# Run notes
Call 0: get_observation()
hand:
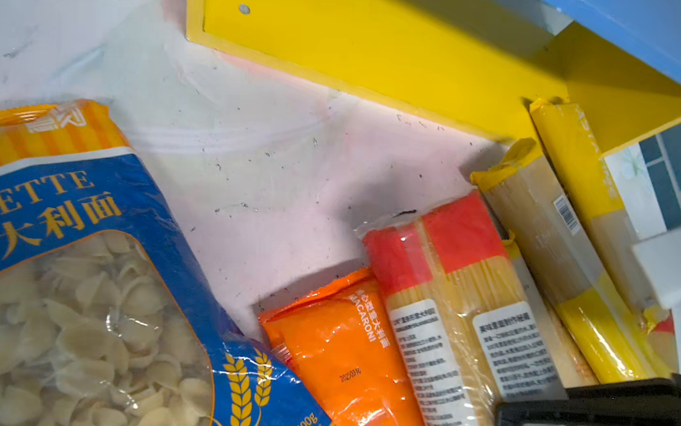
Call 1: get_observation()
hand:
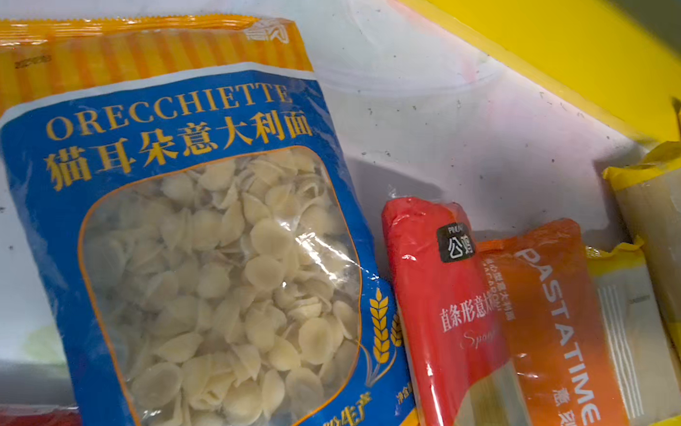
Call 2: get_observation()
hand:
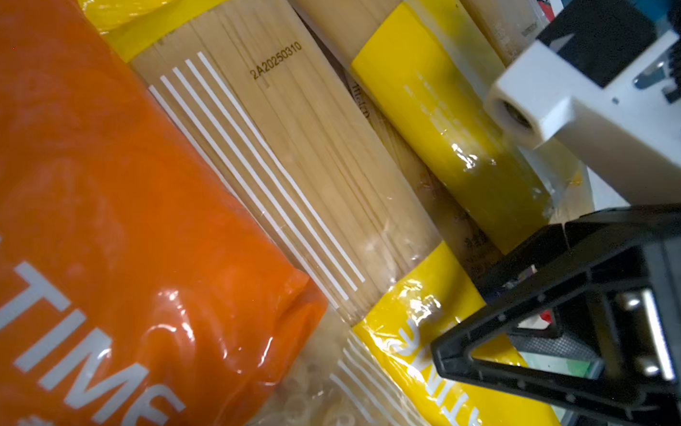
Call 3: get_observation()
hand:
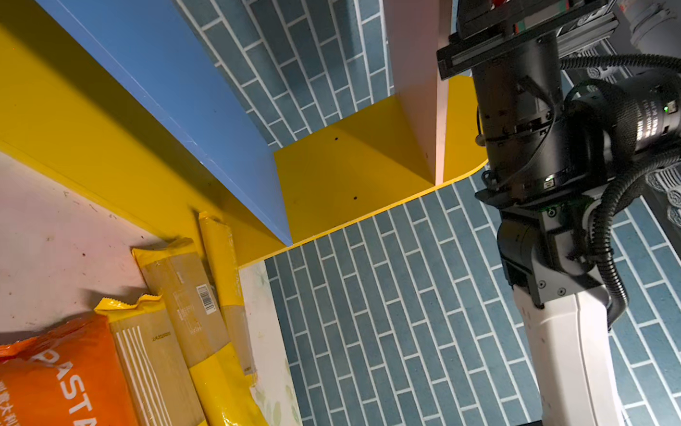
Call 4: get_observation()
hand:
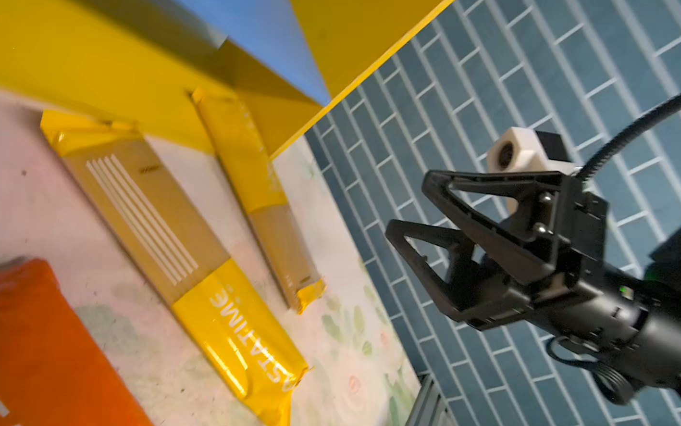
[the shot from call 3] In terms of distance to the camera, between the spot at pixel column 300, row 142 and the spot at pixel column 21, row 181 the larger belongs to the spot at pixel column 300, row 142.
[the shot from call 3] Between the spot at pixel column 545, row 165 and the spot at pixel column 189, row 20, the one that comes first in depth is the spot at pixel column 545, row 165.
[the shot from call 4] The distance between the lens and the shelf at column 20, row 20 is 277 mm.
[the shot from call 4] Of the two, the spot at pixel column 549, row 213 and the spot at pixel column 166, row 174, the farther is the spot at pixel column 166, row 174.
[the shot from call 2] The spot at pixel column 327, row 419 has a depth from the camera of 100 mm.
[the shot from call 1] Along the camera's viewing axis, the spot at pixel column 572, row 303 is 253 mm out.
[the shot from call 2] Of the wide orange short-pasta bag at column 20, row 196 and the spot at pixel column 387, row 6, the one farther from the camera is the spot at pixel column 387, row 6.
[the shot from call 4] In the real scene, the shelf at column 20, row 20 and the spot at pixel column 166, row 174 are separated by 156 mm, point to point.
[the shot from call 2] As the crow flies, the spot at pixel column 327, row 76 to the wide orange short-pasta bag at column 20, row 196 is 121 mm.
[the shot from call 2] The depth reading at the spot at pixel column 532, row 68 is 122 mm.
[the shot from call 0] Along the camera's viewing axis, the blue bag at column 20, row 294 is 136 mm out.
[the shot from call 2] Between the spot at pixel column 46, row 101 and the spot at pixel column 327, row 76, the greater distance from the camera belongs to the spot at pixel column 327, row 76.
